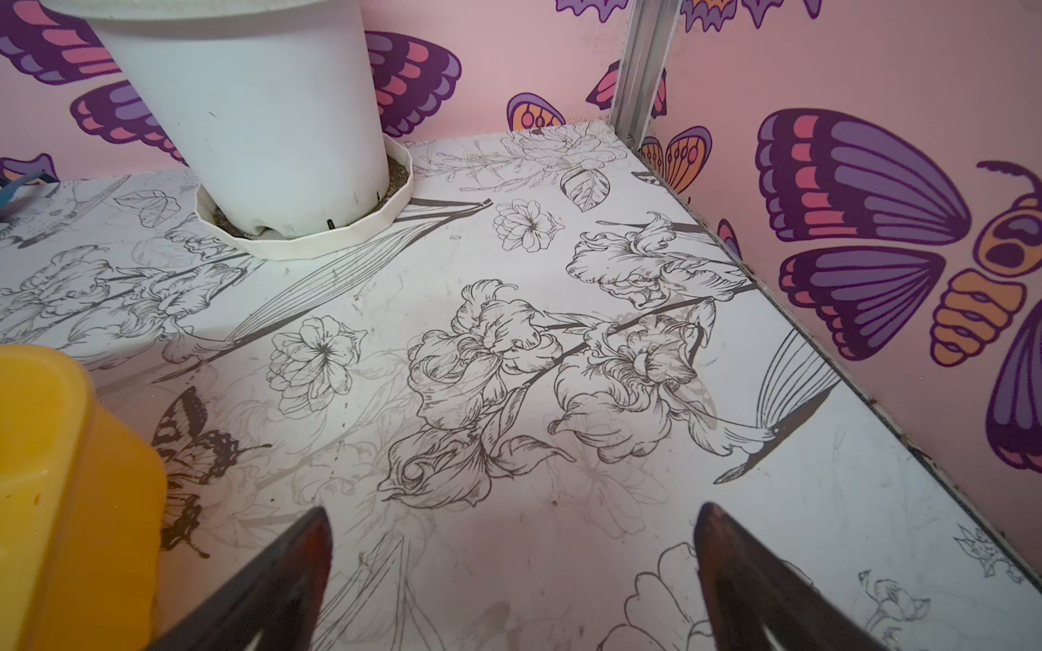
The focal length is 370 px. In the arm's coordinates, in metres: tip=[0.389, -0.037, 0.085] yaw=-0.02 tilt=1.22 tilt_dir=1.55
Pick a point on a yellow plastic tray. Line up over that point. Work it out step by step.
Yellow plastic tray: at (81, 476)
Where the gripper would land: (512, 588)
Gap right in the picture ≈ -0.138 m
Gap up in the picture ≈ 0.017 m
Picture right, in the arm's axes = (cos(yaw), sin(yaw)) = (cos(-0.02), sin(-0.02)) = (1.000, -0.020)
Picture up, in the arm's axes = (-sin(yaw), cos(yaw)) = (0.020, 1.000)
Move = gap right * picture right + gap up * picture up = -0.138 * (1.000, -0.020) + 0.017 * (0.020, 1.000) = (-0.138, 0.020) m
New position = tip + move = (0.389, -0.037) + (-0.138, 0.020) = (0.251, -0.017) m
Length of the move = sqrt((-0.138)^2 + 0.020^2) = 0.139 m
Lined up to begin with (within 0.02 m)? 0.139 >= 0.02, so no
